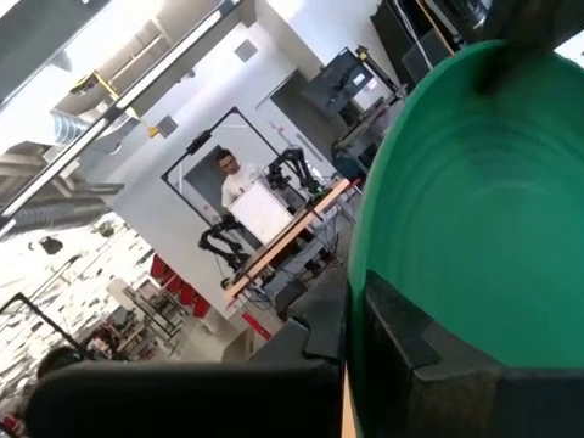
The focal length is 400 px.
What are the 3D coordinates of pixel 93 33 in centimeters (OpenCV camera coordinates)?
(-129.4, -120.9, 262.5)

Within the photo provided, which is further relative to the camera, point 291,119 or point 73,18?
point 291,119

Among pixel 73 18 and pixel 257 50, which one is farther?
pixel 257 50

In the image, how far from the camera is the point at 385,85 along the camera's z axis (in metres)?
3.006

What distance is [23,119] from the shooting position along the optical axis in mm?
2821

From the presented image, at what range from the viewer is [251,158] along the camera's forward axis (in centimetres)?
347.4

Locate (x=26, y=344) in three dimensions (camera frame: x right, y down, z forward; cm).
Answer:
(-232.3, 110.4, 352.2)

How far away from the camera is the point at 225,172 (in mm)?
3422

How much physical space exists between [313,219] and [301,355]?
287.5 centimetres

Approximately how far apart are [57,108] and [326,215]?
2.464m

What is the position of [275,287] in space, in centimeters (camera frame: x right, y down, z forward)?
(-12.4, 53.7, 308.2)

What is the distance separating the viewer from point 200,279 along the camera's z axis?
205.99 inches

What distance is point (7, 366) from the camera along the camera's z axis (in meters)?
3.417

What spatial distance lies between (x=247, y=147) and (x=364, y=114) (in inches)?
41.78

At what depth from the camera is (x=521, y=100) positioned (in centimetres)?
16.9

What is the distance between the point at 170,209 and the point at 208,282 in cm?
106.7

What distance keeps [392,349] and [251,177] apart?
10.581ft

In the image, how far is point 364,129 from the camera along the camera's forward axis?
2966 millimetres

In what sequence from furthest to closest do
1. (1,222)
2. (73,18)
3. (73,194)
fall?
(73,194), (1,222), (73,18)

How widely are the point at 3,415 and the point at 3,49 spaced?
2745mm

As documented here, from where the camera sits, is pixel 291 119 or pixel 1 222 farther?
pixel 291 119

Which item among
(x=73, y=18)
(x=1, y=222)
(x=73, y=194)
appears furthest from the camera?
(x=73, y=194)

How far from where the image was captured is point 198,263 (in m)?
5.212
